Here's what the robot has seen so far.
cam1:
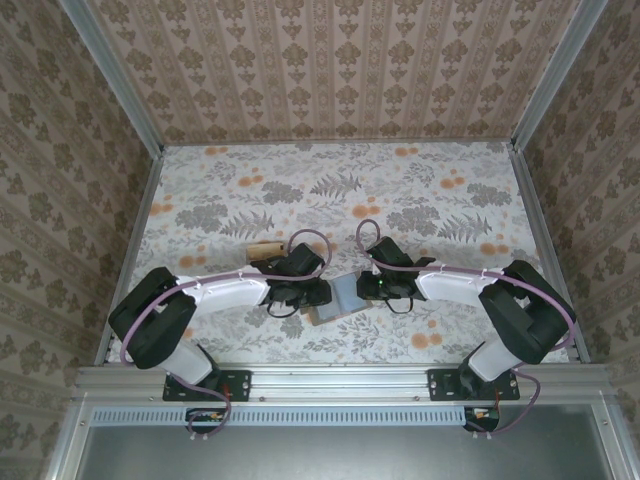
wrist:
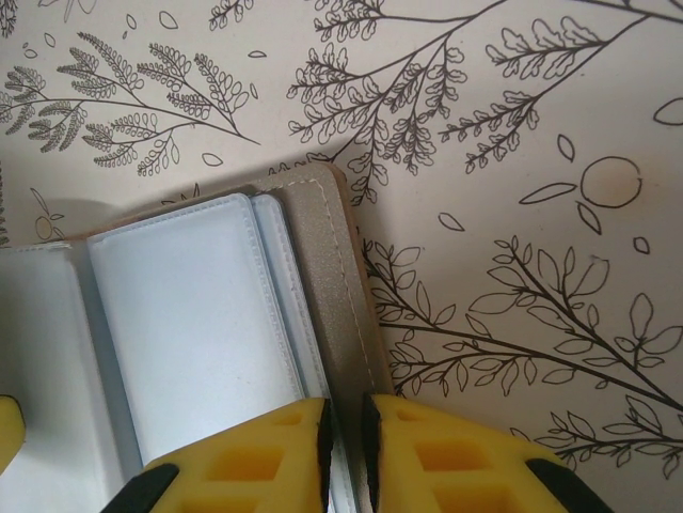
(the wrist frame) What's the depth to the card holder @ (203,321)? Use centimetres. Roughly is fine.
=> 10cm.
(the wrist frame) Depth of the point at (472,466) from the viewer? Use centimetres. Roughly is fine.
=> 7cm.
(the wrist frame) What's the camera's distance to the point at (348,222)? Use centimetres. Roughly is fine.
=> 8cm.
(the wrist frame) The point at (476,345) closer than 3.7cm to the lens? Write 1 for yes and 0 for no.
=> 0
